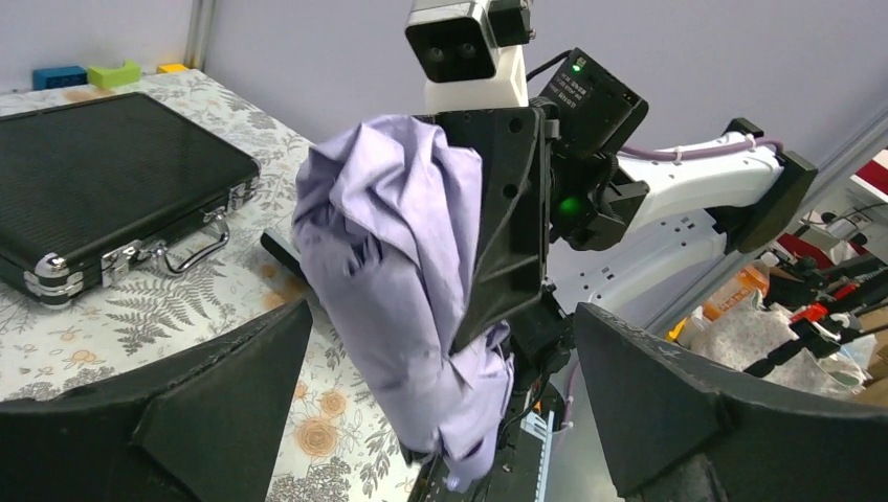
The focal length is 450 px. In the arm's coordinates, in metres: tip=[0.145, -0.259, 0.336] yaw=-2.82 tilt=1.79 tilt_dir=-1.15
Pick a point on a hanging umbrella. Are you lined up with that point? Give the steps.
Hanging umbrella: pixel (404, 293)
Spot straight below the gripper: (419, 342)
Offset right in the image ~ -0.014 m
Offset up in the image ~ -0.001 m
Image right, in the arm's axes = (cos(yaw), sin(yaw)) = (cos(-2.82), sin(-2.82)) = (-0.949, -0.316)
Image up, in the arm's axes = (-sin(yaw), cos(yaw)) = (0.316, -0.949)
Move = offset right * image right + offset up * image up = -0.014 * (-0.949, -0.316) + (-0.001) * (0.316, -0.949) = (0.013, 0.005) m
New position = tip + move = (0.145, -0.259) + (0.013, 0.005) = (0.158, -0.254) m
Length of the move = sqrt(0.013**2 + 0.005**2) = 0.014 m
Lined up (within 0.02 m)? 0.014 < 0.02, so yes
